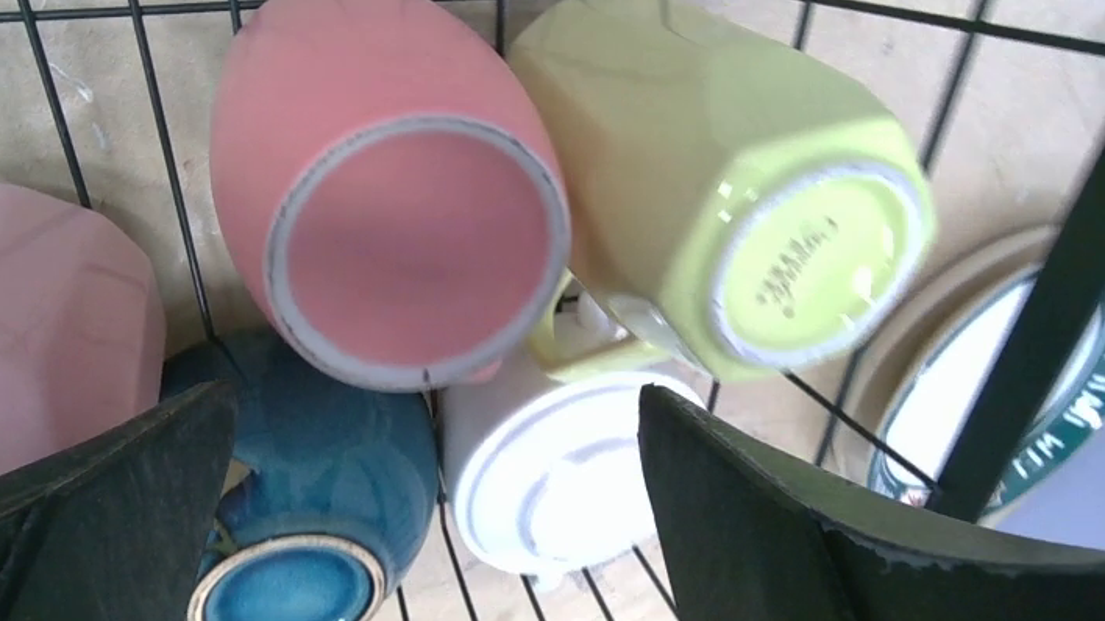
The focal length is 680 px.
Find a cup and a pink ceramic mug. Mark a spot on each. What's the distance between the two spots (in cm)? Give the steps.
Cup: pixel (539, 432), depth ~ 23.2 cm
Pink ceramic mug: pixel (387, 188), depth ~ 12.0 cm
Offset in the image plane ~ 7.9 cm
Depth offset = 23.2 - 12.0 = 11.2 cm
Total distance = sqrt(offset in the image plane**2 + depth offset**2) = sqrt(7.9**2 + 11.2**2) = 13.7 cm
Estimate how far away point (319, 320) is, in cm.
12.9
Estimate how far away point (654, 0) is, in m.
0.187
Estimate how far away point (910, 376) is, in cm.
33.6
